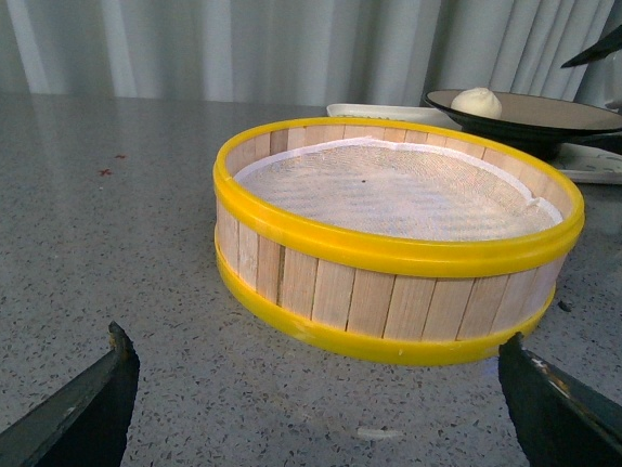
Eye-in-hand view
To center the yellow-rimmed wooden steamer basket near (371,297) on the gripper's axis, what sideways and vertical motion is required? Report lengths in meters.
0.034 m right; 0.039 m down
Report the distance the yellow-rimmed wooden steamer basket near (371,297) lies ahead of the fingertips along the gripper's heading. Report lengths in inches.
3.3 in
